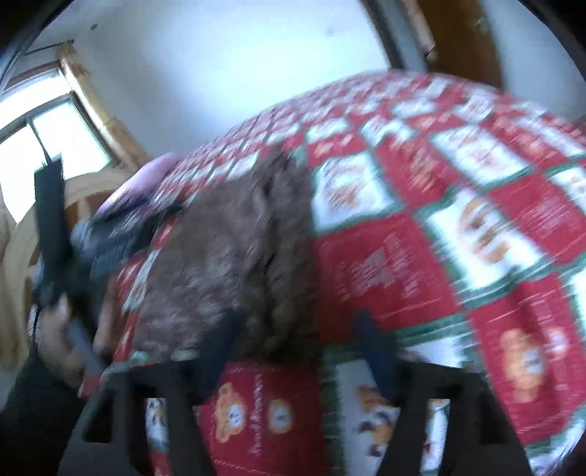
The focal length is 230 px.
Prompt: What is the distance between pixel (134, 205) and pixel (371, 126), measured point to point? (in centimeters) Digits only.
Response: 118.5

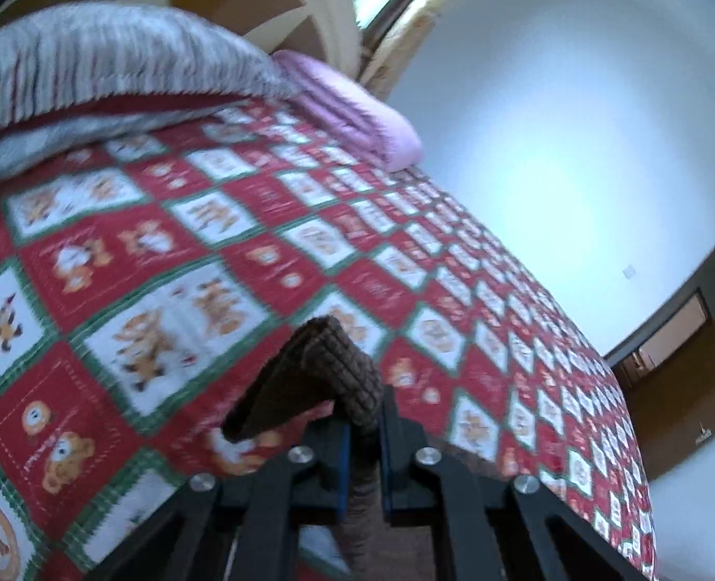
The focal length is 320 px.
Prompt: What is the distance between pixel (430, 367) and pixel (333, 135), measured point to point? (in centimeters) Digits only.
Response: 68.6

